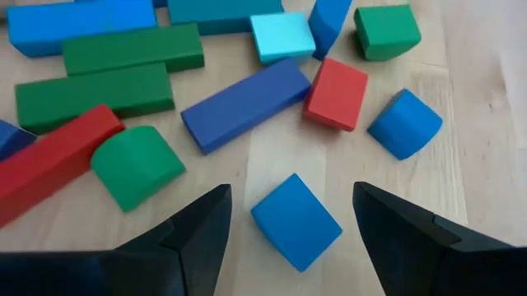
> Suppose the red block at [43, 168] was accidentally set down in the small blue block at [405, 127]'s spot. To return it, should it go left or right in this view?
left
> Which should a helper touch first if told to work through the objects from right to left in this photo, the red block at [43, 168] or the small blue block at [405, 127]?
the small blue block
